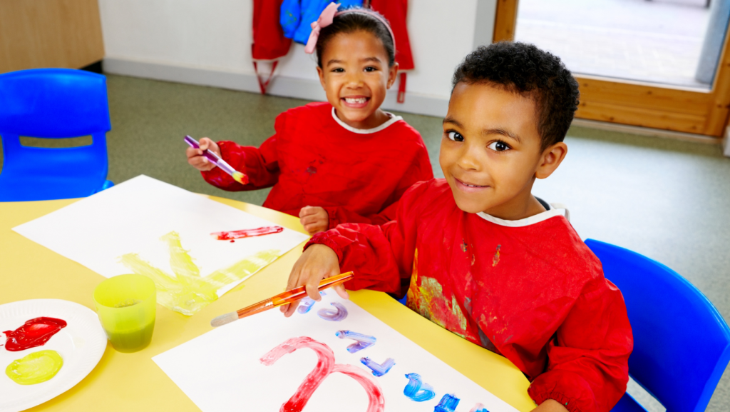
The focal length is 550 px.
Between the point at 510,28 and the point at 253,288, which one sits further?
the point at 510,28

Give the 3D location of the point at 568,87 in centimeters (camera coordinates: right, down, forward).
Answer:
(29, -17, 77)

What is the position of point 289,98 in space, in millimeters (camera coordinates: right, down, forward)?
(-490, -690, 3537)

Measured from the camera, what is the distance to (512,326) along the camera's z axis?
0.80 meters

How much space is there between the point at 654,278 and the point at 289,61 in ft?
9.68

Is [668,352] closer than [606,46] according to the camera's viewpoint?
Yes

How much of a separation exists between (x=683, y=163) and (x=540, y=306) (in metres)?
2.46

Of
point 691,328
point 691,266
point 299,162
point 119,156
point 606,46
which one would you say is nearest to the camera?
point 691,328

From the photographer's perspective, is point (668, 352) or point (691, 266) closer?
point (668, 352)

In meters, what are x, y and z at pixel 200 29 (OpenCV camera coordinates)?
(-1.06, -1.14, 3.54)

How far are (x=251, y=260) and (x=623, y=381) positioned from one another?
1.89 feet

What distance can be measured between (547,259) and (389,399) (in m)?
0.30

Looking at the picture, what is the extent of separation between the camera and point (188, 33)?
358 centimetres

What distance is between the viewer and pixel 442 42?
3.12 metres

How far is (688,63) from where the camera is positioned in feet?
9.93

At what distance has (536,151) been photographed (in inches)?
30.8

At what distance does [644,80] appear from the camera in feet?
10.1

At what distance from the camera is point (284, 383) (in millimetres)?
666

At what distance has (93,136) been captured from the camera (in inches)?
64.9

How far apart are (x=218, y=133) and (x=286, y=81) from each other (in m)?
0.71

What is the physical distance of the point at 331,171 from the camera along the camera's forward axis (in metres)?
1.31

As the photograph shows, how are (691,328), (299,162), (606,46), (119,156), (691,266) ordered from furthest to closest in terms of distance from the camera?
(606,46) → (119,156) → (691,266) → (299,162) → (691,328)

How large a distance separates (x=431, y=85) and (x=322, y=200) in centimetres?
212
